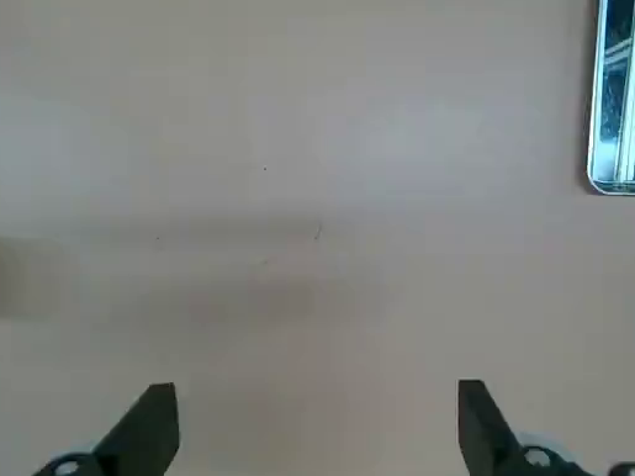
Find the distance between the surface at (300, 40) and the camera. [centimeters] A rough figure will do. Roughly 54 centimeters.
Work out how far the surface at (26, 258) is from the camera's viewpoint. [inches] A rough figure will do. It's about 24 inches away.
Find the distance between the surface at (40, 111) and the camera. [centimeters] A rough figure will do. The surface at (40, 111) sits about 57 centimeters away.
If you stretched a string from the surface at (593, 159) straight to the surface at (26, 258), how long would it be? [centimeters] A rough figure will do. Straight line: 68 centimeters.
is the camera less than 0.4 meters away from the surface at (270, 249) no
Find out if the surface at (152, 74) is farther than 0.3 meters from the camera yes
